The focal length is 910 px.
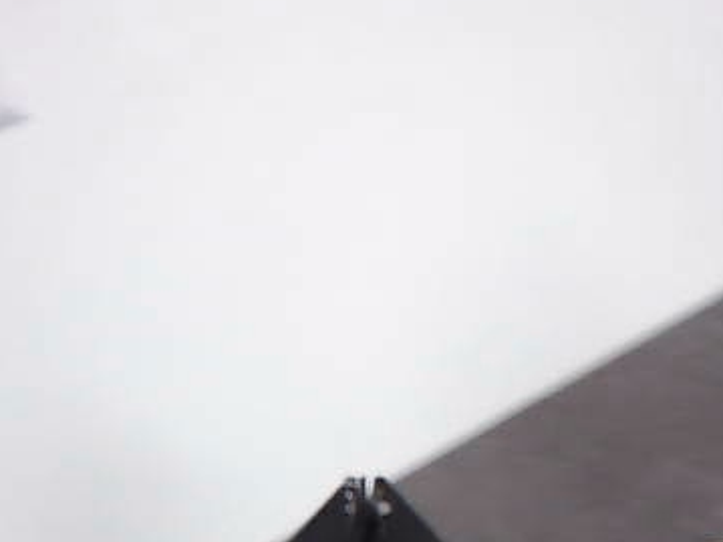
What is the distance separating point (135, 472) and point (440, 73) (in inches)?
18.32

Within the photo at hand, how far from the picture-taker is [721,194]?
107.4 centimetres

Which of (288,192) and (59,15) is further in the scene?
(288,192)

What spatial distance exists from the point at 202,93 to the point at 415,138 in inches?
8.43

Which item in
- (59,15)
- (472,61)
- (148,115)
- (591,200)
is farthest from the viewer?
(591,200)

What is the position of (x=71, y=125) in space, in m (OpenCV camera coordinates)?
(-0.227, -0.113, 0.726)

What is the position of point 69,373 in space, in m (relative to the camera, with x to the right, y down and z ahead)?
(-0.248, 0.088, 0.775)

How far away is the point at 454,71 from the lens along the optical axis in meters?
0.88

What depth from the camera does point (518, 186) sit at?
3.112 ft

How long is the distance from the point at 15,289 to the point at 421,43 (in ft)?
1.37

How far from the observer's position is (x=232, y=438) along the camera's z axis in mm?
872

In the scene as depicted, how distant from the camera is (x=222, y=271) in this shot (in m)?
0.82

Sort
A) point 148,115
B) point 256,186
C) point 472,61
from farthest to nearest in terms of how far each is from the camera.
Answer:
point 472,61, point 256,186, point 148,115

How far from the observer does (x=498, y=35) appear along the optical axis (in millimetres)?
887

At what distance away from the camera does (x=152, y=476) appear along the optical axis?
83.7cm

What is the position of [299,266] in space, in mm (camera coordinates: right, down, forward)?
(-58, -4, 855)

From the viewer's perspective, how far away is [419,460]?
3.200 feet

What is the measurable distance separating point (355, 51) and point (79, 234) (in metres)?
0.29

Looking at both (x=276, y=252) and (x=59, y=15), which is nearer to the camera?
(x=59, y=15)

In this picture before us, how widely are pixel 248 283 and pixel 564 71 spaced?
1.267 ft

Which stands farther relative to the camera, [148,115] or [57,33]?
[148,115]

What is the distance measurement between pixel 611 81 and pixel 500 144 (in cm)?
14.4

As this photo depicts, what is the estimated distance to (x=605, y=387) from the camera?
3.257 feet
